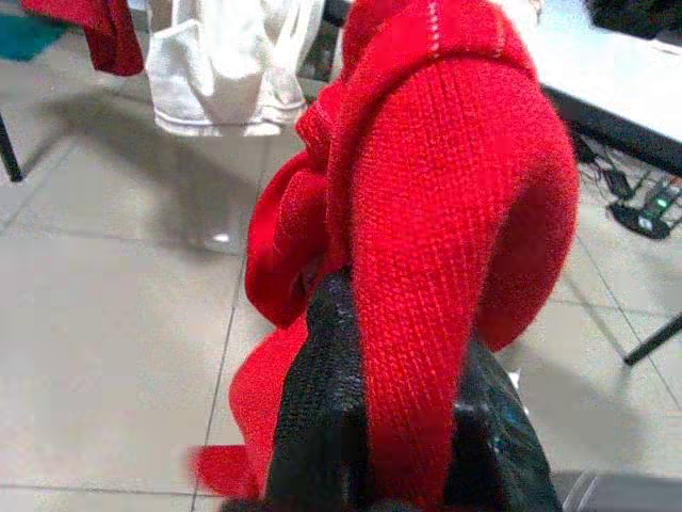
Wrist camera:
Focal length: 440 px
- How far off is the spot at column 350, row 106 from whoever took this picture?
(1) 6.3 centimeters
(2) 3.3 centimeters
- (1) 6.3 centimeters
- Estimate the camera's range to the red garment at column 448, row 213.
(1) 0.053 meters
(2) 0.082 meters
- (1) 0.053 meters
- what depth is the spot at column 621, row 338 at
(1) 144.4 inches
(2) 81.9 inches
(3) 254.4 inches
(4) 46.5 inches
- (4) 46.5 inches
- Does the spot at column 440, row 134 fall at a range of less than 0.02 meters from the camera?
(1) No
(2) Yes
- (1) No
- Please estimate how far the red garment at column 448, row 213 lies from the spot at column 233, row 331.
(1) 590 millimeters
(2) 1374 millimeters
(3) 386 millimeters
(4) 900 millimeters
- (4) 900 millimeters
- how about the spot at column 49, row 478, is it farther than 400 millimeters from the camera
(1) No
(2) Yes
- (2) Yes
